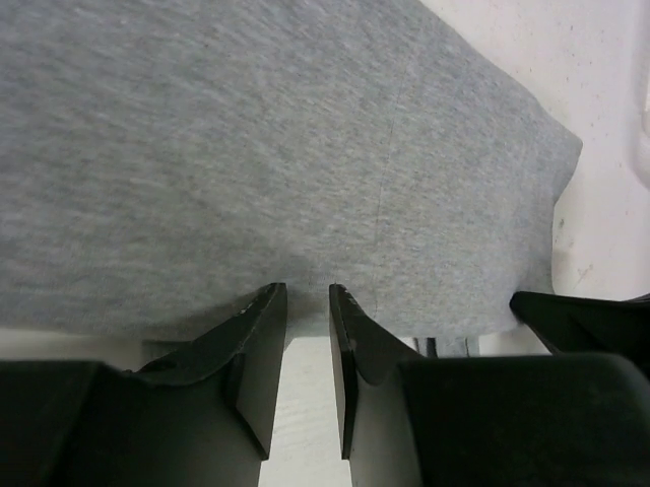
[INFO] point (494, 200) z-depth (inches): 9.7
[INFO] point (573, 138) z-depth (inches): 12.8
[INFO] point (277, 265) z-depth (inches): 5.8
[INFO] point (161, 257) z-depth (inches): 4.7
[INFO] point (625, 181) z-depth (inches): 17.9
